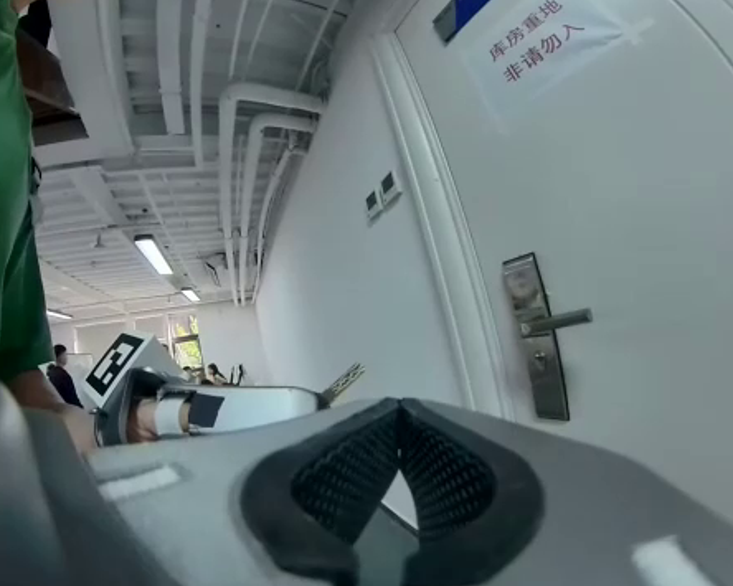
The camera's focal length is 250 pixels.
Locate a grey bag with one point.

I'd need a view that shows the grey bag, and this one doesn't.

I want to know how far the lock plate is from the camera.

0.384 m.

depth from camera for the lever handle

0.336 m.

